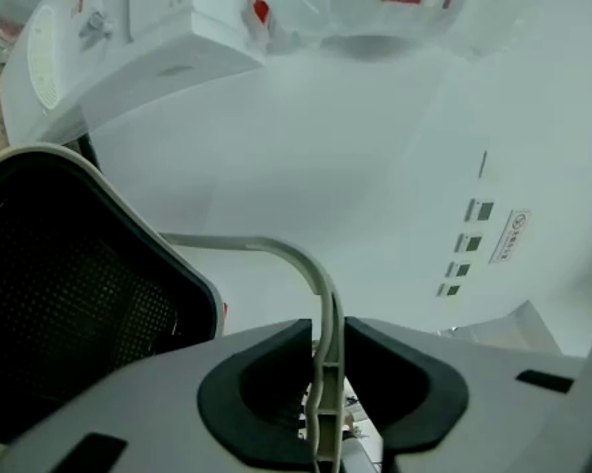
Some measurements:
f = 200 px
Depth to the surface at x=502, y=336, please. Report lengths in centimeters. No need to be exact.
171

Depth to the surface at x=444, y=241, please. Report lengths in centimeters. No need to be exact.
54

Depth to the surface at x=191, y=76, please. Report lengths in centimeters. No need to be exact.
32

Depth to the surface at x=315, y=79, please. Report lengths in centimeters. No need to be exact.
36

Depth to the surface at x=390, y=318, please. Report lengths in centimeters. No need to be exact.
81

